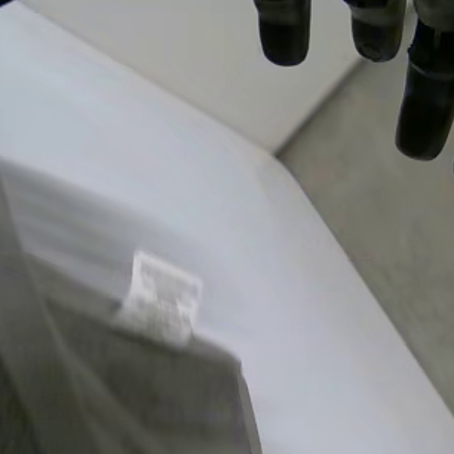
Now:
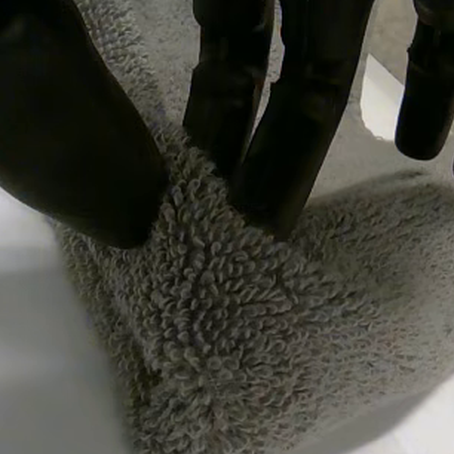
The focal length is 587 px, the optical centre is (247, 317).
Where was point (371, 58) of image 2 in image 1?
[374, 299]
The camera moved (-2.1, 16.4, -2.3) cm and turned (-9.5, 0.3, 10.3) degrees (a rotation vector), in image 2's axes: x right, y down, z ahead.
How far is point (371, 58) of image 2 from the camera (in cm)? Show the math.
Same point in image 1: (374, 299)
Lens distortion: small
With the camera's turn undone = (374, 299) rotated by (9.5, -0.3, -10.3) degrees = (359, 178)
Disparity in y = 178 - 58 = 120 px
Pixels from centre = 178 - 317 = -139 px
Depth = (focal length · move down - pixels from centre · move ahead) / disparity = (587 · 16.4 - (-139) · (-2.3)) / 120 = (9626.8 - 319.7) / 120 = 9307.1 / 120 = 77.6 cm
